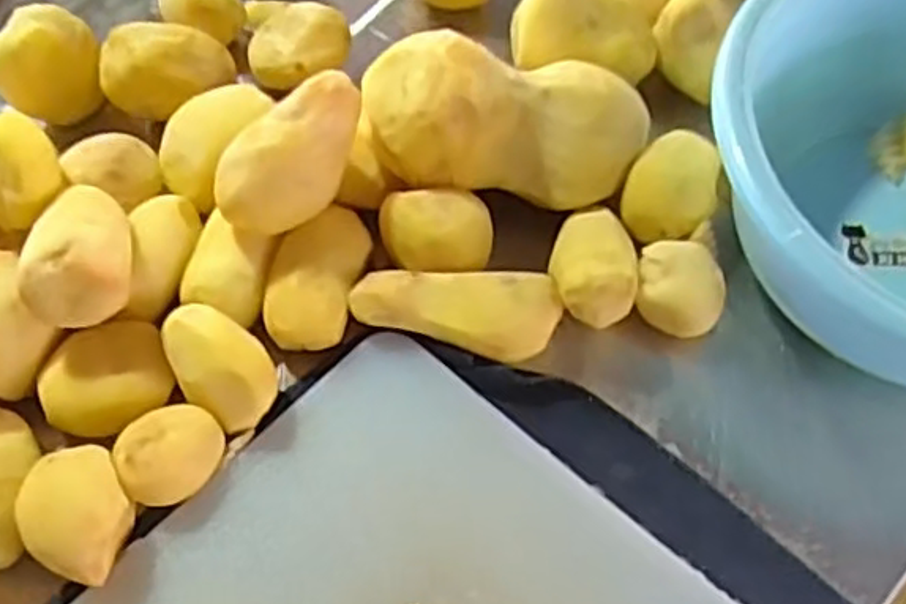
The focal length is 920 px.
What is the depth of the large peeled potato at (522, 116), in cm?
50.4
